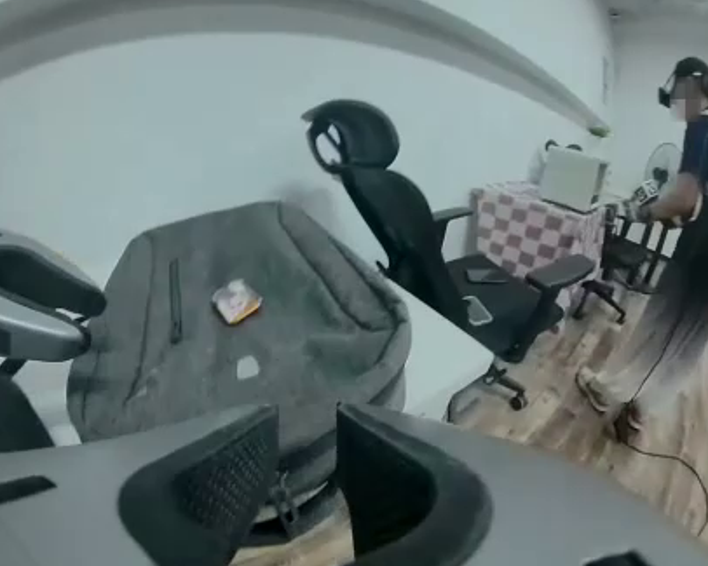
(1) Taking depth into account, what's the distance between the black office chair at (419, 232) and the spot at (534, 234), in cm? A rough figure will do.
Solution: About 105cm
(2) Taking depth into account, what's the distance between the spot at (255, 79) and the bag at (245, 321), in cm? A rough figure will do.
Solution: About 79cm
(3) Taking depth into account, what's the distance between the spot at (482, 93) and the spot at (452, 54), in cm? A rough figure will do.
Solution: About 31cm
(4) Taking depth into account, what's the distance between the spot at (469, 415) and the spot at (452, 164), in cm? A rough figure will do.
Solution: About 116cm
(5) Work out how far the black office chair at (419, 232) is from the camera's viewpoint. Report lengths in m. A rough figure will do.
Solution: About 0.51m
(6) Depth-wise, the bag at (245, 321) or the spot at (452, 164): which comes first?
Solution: The bag at (245, 321)
